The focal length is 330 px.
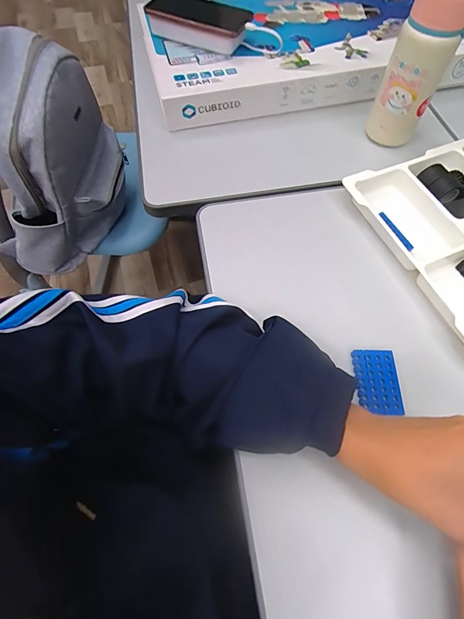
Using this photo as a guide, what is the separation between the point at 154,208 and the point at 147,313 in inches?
7.14

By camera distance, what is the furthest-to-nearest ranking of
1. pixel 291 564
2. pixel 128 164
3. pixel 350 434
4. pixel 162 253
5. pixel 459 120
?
pixel 162 253 > pixel 128 164 > pixel 459 120 > pixel 291 564 > pixel 350 434

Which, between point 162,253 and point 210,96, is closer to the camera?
point 210,96

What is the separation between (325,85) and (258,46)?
0.129 meters

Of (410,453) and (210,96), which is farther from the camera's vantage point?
(210,96)

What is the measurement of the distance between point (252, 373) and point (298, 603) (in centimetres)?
17.8

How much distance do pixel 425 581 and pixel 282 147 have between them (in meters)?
0.572

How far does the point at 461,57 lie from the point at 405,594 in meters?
0.726

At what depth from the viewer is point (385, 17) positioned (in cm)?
55.0

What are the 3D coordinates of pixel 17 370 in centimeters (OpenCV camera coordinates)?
(-14.6, 4.0, 23.9)

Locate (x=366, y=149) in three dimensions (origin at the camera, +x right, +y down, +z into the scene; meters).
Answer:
(0.234, -0.278, 0.545)

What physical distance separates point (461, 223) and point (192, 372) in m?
0.366

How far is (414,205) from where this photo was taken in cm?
41.6

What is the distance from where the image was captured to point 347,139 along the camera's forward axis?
54.0cm

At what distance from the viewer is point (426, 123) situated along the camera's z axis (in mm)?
510

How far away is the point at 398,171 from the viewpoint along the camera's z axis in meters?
0.430

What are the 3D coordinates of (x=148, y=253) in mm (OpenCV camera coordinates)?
(-282, -194, 1129)

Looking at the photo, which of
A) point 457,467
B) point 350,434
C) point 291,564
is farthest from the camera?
point 291,564

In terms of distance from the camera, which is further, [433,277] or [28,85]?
[28,85]

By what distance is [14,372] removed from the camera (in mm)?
237

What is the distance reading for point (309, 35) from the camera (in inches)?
20.97

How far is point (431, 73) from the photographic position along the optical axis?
38.7 centimetres

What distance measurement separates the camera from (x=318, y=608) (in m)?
0.278
